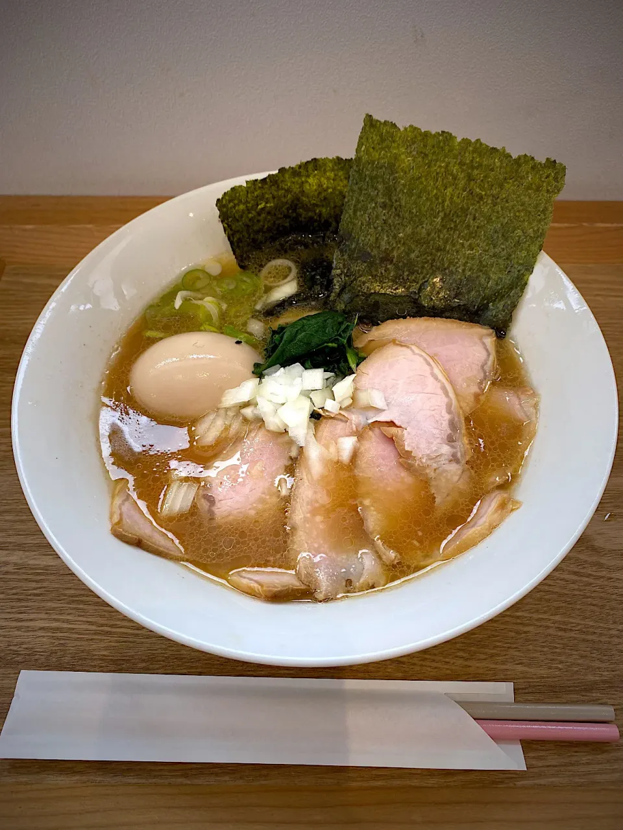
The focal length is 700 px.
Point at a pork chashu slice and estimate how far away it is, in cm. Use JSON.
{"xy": [329, 519], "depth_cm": 24.4}
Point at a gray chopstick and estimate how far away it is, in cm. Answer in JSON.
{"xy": [539, 711], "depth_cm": 22.7}
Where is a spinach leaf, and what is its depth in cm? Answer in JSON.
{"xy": [314, 344], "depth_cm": 27.3}
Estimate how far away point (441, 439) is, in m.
0.251
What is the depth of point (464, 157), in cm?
24.7
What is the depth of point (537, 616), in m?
0.244
